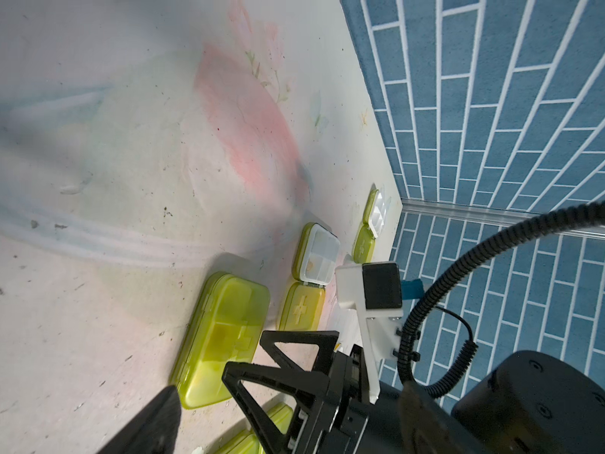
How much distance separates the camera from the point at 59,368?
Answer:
It's roughly 121 millimetres from the lens.
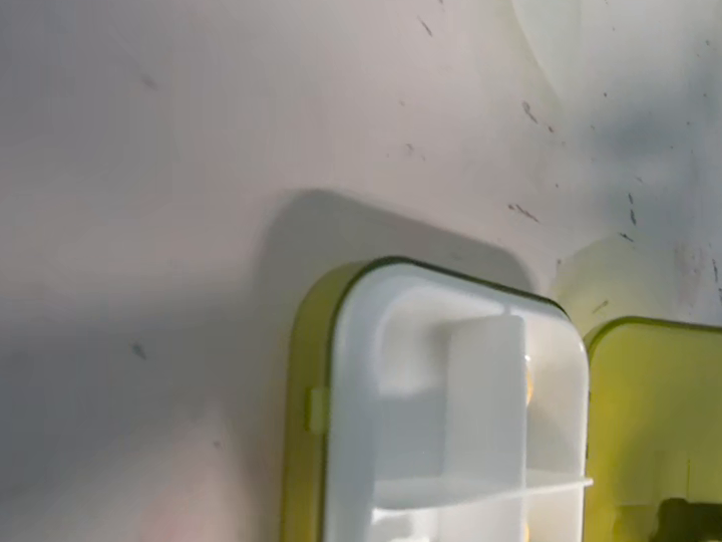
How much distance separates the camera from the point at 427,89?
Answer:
It's roughly 131 millimetres from the lens.
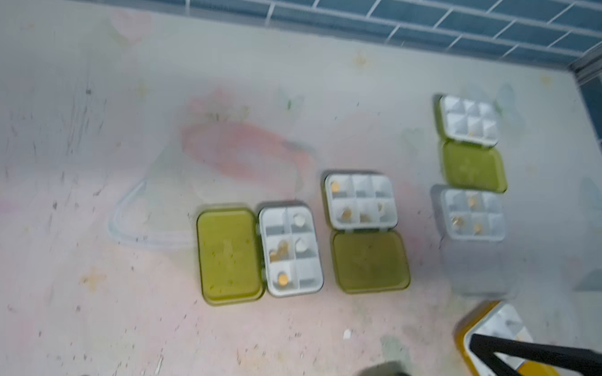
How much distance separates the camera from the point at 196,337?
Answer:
It's roughly 285 millimetres from the lens.
